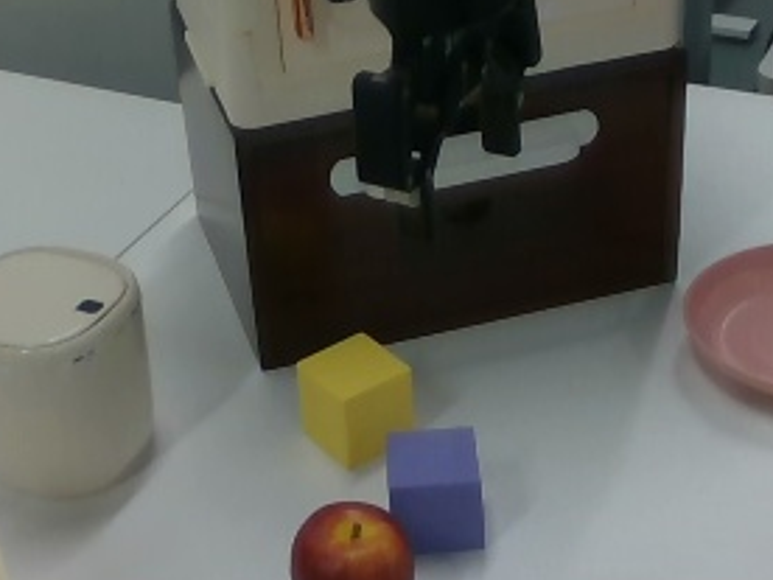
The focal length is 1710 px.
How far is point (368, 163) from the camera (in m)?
0.857
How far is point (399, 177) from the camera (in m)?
0.848
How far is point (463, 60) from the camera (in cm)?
85.9
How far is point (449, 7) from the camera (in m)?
0.829
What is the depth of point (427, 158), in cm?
86.5
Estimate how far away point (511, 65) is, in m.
0.909
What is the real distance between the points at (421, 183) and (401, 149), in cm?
3.9
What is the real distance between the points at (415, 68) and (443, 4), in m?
0.037
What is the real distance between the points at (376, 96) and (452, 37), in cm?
5.7
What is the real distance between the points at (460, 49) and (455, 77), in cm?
1.9
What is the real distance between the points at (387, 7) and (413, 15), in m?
0.015
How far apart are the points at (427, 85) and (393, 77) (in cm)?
3.0
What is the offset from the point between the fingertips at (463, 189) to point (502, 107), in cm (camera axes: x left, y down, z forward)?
-2.3, -4.5, 1.1
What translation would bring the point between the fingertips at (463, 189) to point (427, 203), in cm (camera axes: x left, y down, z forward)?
2.3, 0.9, -4.9
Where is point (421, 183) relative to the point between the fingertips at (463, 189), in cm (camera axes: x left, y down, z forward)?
2.7, -0.1, -5.4
